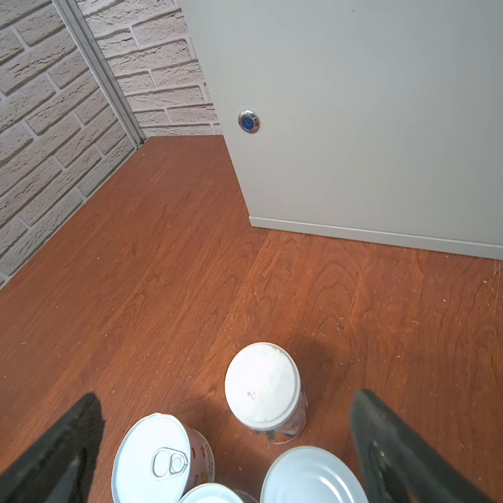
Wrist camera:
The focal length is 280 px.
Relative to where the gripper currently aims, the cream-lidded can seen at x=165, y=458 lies 50 millimeters to the left and 176 millimeters down.
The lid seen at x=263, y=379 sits 163 millimeters from the gripper's fingertips.
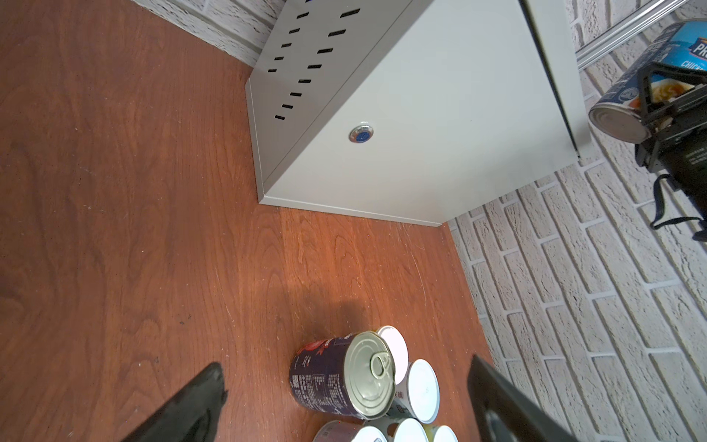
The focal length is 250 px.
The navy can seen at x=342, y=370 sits 160 millimeters from the gripper's fingertips.
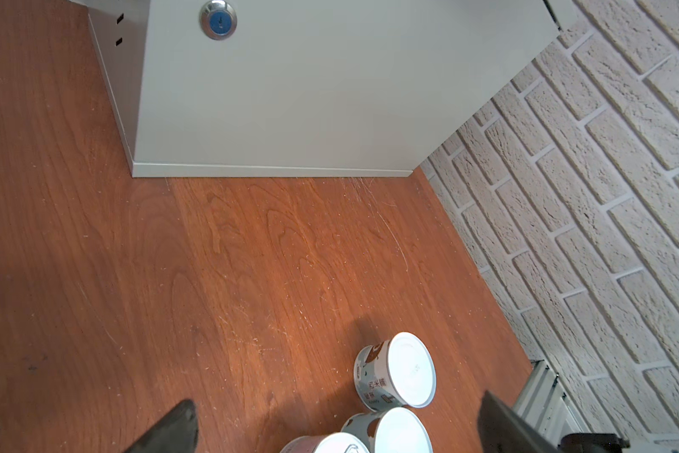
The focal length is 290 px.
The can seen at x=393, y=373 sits 230 millimeters from the gripper's fingertips.
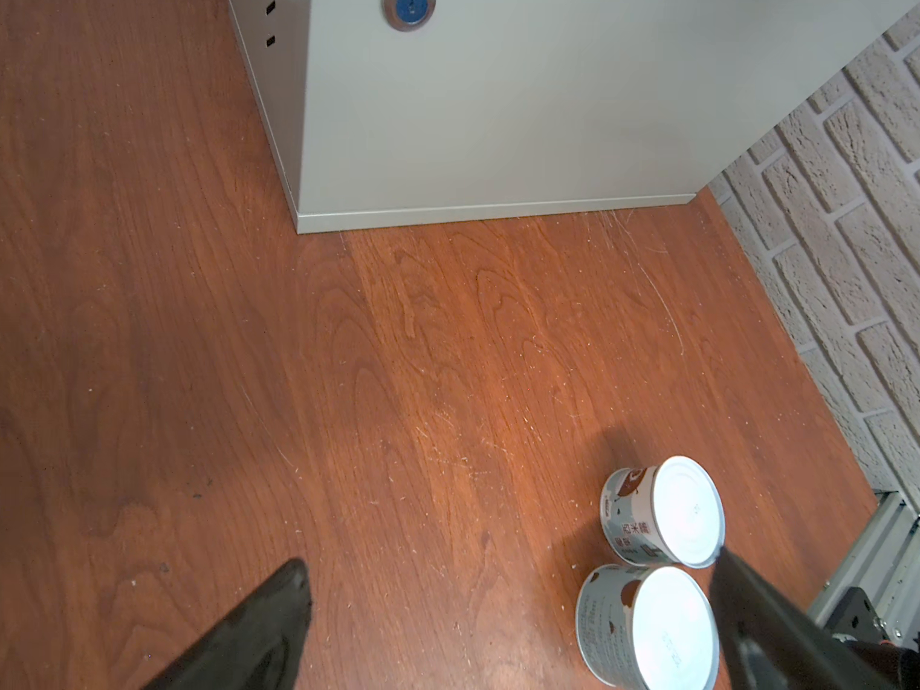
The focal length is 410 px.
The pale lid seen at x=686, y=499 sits 269 millimeters from the gripper's fingertips.
